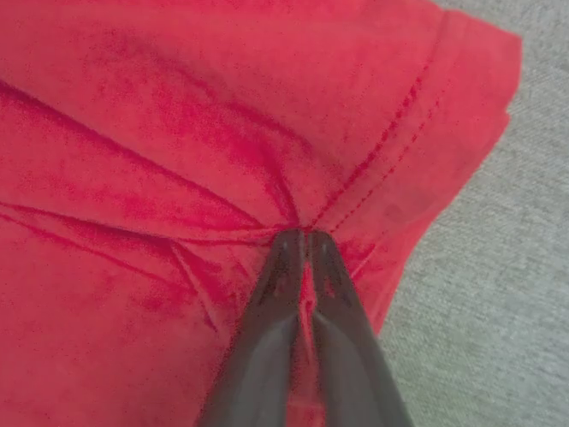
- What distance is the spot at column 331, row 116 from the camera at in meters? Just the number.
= 0.089
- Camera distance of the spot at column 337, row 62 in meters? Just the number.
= 0.087
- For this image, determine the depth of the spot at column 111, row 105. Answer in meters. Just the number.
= 0.094
